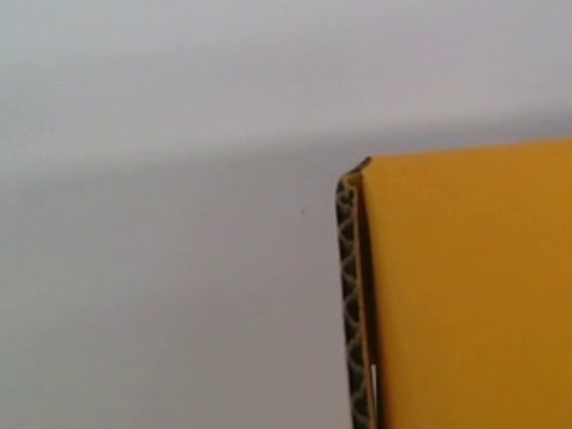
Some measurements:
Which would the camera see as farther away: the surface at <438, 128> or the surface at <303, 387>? surface at <438, 128>
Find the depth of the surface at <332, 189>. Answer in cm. 25.8
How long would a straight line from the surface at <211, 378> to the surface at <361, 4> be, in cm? 19.8
